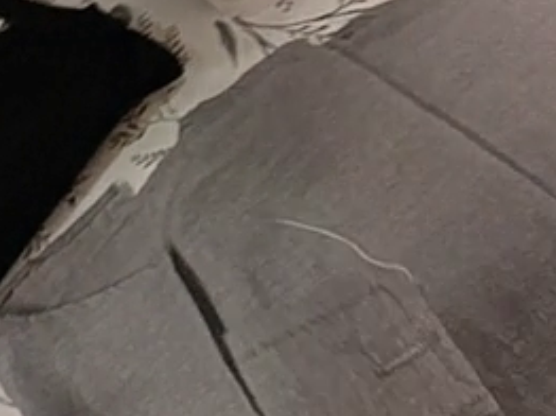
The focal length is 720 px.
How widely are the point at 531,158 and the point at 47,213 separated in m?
0.249

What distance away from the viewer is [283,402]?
30.0 cm

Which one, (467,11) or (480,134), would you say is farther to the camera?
(467,11)

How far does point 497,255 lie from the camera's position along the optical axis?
0.308 m

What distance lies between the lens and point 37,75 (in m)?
0.401

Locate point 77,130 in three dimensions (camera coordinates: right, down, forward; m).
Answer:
(-0.107, -0.040, 0.374)

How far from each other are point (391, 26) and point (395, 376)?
187mm

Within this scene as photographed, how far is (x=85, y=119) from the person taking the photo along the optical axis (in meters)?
0.375

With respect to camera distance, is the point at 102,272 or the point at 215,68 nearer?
the point at 102,272

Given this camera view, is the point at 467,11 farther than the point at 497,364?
Yes

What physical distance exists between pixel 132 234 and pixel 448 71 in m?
0.180

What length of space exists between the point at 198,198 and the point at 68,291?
81 mm

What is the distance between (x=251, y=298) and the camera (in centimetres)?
32.8

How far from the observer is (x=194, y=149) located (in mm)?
375

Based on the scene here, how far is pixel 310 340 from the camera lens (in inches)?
12.25

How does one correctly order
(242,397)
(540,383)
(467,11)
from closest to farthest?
(540,383), (242,397), (467,11)

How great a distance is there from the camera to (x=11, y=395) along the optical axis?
0.334 m

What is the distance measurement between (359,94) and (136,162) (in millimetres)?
123

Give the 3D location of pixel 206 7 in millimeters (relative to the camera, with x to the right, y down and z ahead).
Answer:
(-43, -121, 424)

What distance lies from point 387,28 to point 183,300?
0.583 ft

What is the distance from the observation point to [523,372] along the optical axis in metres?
0.281

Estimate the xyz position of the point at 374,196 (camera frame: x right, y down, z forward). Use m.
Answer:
(0.045, -0.005, 0.337)

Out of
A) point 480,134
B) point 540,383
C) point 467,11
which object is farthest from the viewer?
point 467,11
